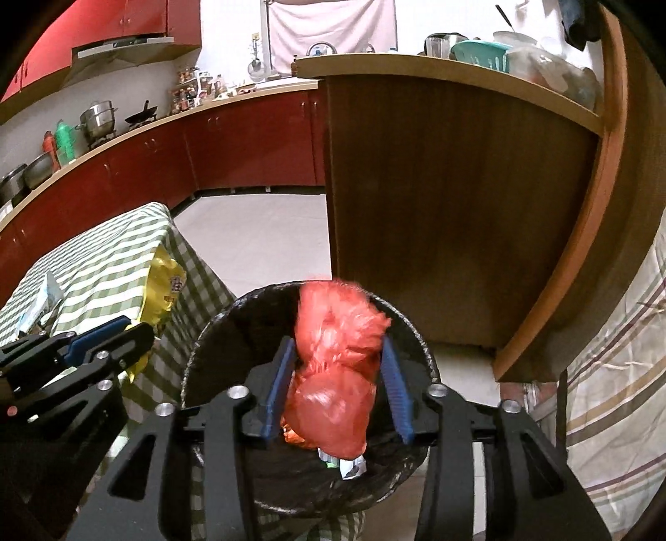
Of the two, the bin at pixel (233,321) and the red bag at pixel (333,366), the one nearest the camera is the red bag.
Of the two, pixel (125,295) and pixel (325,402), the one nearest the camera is pixel (325,402).
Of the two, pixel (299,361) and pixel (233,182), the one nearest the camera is pixel (299,361).
